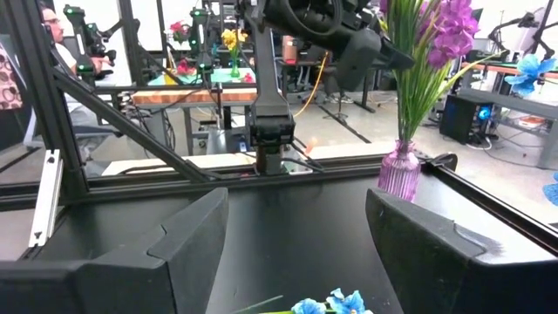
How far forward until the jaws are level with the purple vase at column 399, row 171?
~0.313 metres

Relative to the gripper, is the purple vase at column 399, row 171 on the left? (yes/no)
No

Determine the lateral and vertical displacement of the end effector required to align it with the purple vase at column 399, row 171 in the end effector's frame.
Right 0.182 metres; down 0.127 metres

